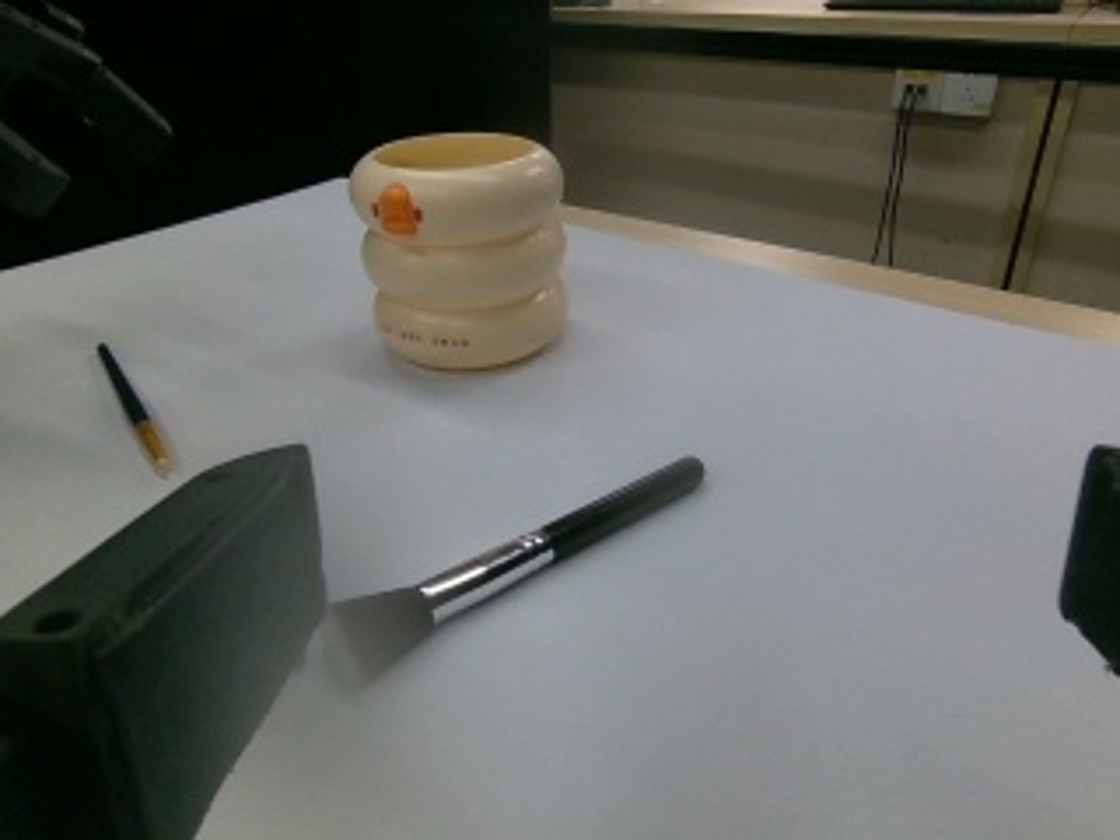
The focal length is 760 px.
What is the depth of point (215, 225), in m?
0.600
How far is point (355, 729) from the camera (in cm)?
20.8
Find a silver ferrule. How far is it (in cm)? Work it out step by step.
Position in the image: (512, 561)
Opposite edges: (430, 602), (549, 542)
Apparent size = √((549 − 430)² + (602 − 542)²) = 133 px
True size ≈ 4.3 cm
Depth = focal length × true size ÷ apparent size = 760 × 4.3 ÷ 133 = 24.6 cm
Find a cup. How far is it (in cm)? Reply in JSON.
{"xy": [456, 194], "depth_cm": 33.2}
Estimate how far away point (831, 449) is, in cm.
31.9
